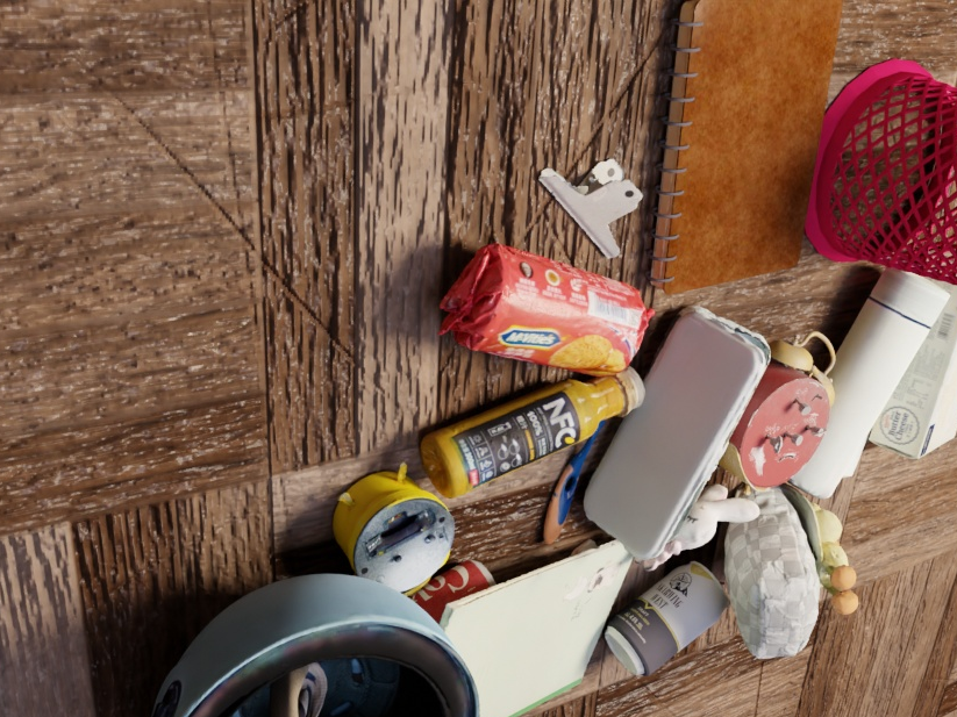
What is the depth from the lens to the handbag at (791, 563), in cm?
102.3
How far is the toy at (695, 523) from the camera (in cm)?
98.9
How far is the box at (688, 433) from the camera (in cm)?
88.8
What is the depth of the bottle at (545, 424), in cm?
84.1
